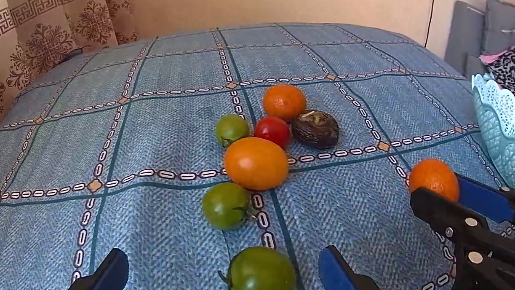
Query: Tell me how wide the orange tomato located at (257, 165) is. Tell me briefly.
Result: Close to 4.3 cm.
Query: Of the dark brown fruit and the orange tomato located at (257, 165), which lies nearer to the camera? Tell me briefly.
Result: the orange tomato
Query: Looking at this photo, what's the depth of the large green tomato located at (262, 277)? Answer in a sentence.
Result: It's 11.4 cm away.
